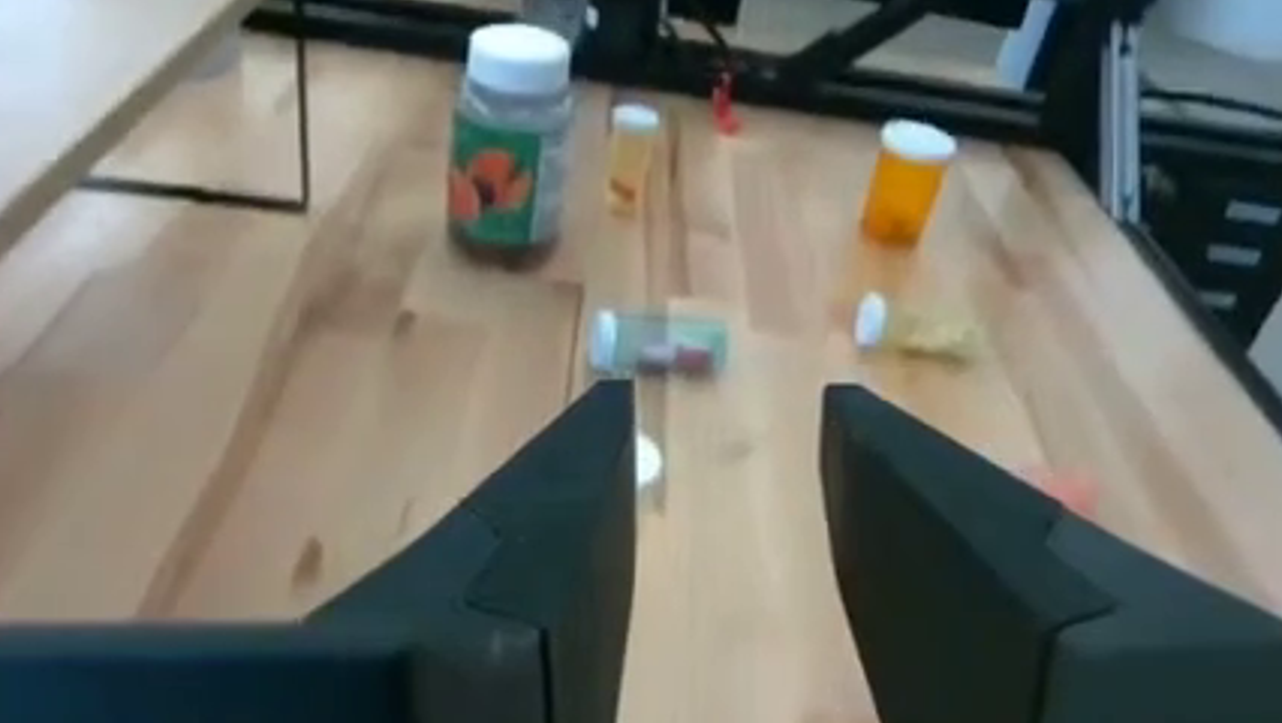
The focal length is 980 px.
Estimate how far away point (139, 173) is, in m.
0.57
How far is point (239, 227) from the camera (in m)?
0.54
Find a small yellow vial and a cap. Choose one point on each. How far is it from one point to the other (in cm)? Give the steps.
Small yellow vial: at (630, 173), depth ≈ 59.8 cm
Cap: at (519, 52), depth ≈ 51.7 cm
Offset in the image plane ≈ 8.1 cm
Depth offset = 59.8 - 51.7 = 8.1 cm
Distance = sqrt(offset in the image plane^2 + depth offset^2) = sqrt(8.1^2 + 8.1^2) = 11.5 cm
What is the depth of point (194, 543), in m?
0.37
